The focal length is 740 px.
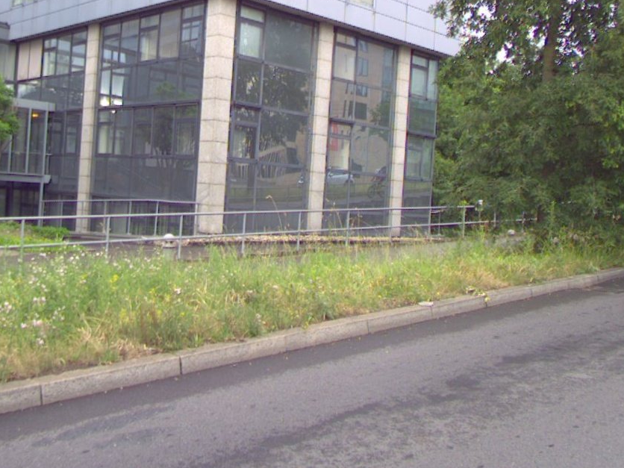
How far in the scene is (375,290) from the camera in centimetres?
868

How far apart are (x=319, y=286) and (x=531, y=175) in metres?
6.33

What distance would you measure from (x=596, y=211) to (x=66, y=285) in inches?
425

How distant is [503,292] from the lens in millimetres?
9593

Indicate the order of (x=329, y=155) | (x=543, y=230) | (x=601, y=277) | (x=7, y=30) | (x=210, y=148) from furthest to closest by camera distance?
(x=7, y=30), (x=329, y=155), (x=210, y=148), (x=543, y=230), (x=601, y=277)

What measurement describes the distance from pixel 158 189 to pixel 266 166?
3.93 m

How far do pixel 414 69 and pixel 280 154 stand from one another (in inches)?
342

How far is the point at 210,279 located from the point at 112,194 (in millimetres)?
20274

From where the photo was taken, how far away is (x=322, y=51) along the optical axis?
27299mm

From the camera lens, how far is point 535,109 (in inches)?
559

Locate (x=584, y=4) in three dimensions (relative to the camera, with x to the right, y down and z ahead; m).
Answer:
(4.73, -3.94, 14.03)

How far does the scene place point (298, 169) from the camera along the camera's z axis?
27.0 meters

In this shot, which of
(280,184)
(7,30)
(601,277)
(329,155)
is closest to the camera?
(601,277)

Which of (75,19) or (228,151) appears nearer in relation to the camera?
(228,151)

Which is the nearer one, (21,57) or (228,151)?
(228,151)

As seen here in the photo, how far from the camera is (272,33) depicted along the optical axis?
83.7 feet

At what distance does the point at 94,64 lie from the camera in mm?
28374

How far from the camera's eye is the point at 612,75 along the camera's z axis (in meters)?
12.5

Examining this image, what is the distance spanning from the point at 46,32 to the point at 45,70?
166cm

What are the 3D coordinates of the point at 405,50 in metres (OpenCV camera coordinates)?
(3.73, -7.23, 31.07)

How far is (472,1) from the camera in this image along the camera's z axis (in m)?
14.7

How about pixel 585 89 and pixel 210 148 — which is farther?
pixel 210 148

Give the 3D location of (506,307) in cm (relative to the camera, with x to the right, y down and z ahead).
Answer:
(216, 80, 918)
